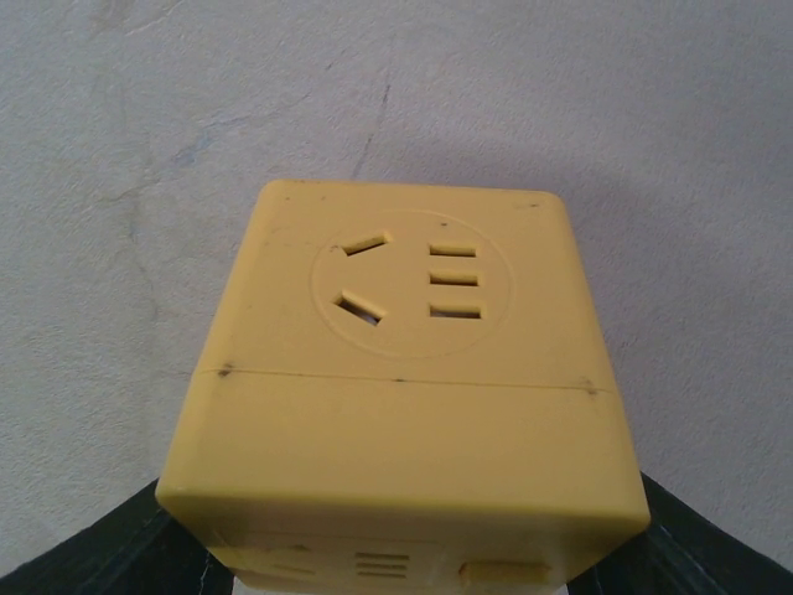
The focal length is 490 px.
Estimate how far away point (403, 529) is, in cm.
6.3
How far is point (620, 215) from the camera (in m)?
0.150
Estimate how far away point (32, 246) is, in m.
0.140
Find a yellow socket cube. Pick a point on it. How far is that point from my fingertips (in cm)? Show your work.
Where the fingertips would meet: pixel (400, 463), depth ≈ 9.6 cm
Yellow socket cube: pixel (403, 424), depth ≈ 6.4 cm
Forward = object depth - fingertip depth = 6.4 - 9.6 = -3.2 cm
Right of the fingertips ≈ 0.0 cm
Down from the fingertips ≈ -1.6 cm
Distance = √(forward² + right² + down²) = √((-3.2)² + 0.0² + (-1.6)²) = 3.6 cm
